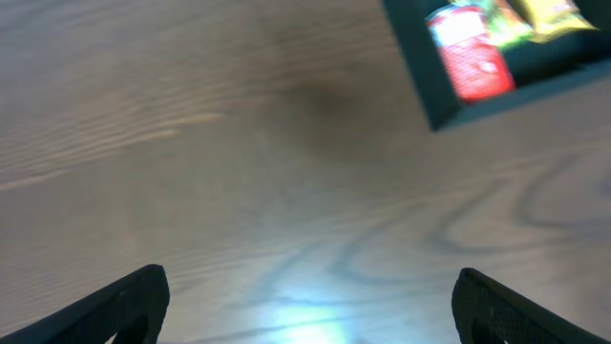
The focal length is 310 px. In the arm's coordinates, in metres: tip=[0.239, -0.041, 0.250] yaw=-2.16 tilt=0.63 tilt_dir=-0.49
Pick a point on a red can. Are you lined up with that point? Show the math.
Red can: pixel (472, 56)
Spot straight below the gripper: (323, 241)
Error right in the image ≈ 0.145 m
Error up in the image ≈ 0.177 m
Image right, in the arm's axes = (cos(yaw), sin(yaw)) = (cos(-2.16), sin(-2.16)) = (-0.556, -0.831)
Image up, in the arm's axes = (-sin(yaw), cos(yaw)) = (0.831, -0.556)
Move = error right * image right + error up * image up = 0.145 * (-0.556, -0.831) + 0.177 * (0.831, -0.556) = (0.066, -0.219) m
New position = tip + move = (0.239, -0.041) + (0.066, -0.219) = (0.305, -0.260) m
Distance to move = sqrt(0.066^2 + (-0.219)^2) = 0.229 m
Lined up (within 0.02 m)? 0.229 >= 0.02, so no
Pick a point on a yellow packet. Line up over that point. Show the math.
Yellow packet: pixel (557, 19)
Spot straight below the gripper: (323, 241)
Error right in the image ≈ 0.254 m
Error up in the image ≈ 0.239 m
Image right, in the arm's axes = (cos(yaw), sin(yaw)) = (cos(-2.16), sin(-2.16)) = (-0.556, -0.831)
Image up, in the arm's axes = (-sin(yaw), cos(yaw)) = (0.831, -0.556)
Move = error right * image right + error up * image up = 0.254 * (-0.556, -0.831) + 0.239 * (0.831, -0.556) = (0.057, -0.344) m
New position = tip + move = (0.239, -0.041) + (0.057, -0.344) = (0.296, -0.385) m
Distance to move = sqrt(0.057^2 + (-0.344)^2) = 0.349 m
Lined up before the move (within 0.02 m)? 0.349 >= 0.02, so no
